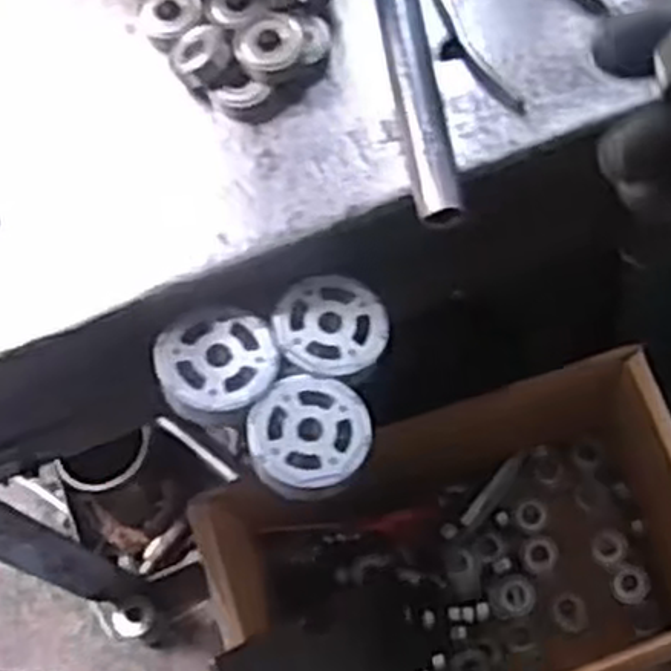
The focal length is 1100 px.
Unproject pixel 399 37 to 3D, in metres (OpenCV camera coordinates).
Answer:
(0.030, -0.135, 0.505)

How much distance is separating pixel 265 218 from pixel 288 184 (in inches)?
0.77

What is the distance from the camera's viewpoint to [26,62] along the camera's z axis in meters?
0.561

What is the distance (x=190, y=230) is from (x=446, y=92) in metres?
0.135

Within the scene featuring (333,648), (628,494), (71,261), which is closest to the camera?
(71,261)

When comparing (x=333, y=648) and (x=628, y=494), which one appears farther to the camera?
(x=628, y=494)

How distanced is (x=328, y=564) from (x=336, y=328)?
359 mm

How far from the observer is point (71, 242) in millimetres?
512

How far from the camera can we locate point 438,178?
0.471 metres

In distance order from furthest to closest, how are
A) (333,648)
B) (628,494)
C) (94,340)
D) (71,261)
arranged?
(628,494) > (333,648) > (94,340) > (71,261)

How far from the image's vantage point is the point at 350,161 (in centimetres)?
50.1

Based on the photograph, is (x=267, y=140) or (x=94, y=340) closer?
(x=267, y=140)

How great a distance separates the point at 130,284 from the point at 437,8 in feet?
0.629

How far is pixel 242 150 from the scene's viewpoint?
0.515 metres

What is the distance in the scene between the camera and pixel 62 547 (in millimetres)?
718

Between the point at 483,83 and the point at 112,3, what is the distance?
186mm

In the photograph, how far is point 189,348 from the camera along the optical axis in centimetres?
50.1

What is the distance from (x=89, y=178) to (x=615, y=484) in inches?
19.12

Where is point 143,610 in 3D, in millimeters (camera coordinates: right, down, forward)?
(-146, 213, 861)

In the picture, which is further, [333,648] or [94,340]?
[333,648]

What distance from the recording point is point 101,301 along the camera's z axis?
49.9 cm

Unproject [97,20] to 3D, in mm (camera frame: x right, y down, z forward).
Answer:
(-113, -151, 561)

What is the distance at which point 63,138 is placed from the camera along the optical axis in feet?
1.784
